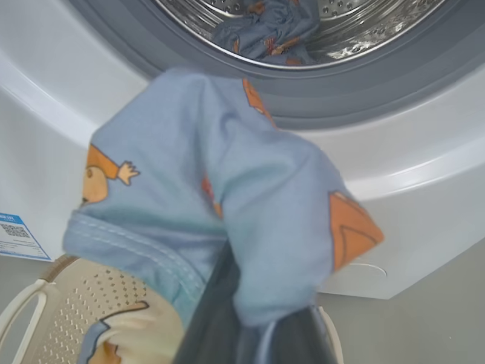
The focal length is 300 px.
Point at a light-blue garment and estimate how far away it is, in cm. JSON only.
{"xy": [279, 20], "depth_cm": 40.5}
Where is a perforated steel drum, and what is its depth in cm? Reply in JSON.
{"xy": [374, 6], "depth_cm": 45.7}
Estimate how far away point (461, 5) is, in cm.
20.4
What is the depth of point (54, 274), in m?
0.272
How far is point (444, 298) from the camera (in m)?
0.526
